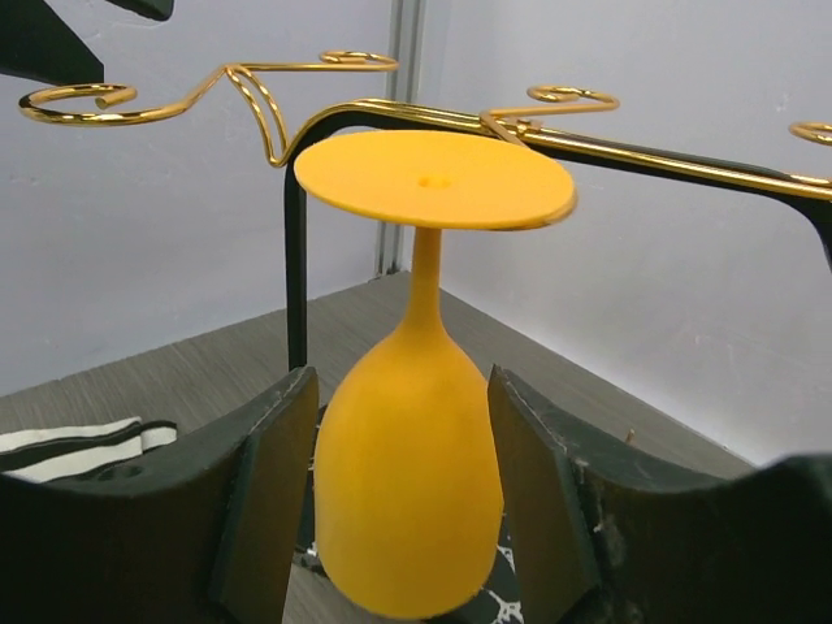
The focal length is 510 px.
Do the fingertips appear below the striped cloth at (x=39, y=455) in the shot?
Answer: No.
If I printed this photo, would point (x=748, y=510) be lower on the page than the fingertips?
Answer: Yes.
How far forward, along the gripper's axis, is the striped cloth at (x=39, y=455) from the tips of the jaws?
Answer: Approx. 8.1 cm.
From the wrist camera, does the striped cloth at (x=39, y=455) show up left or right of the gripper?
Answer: Left, no doubt.
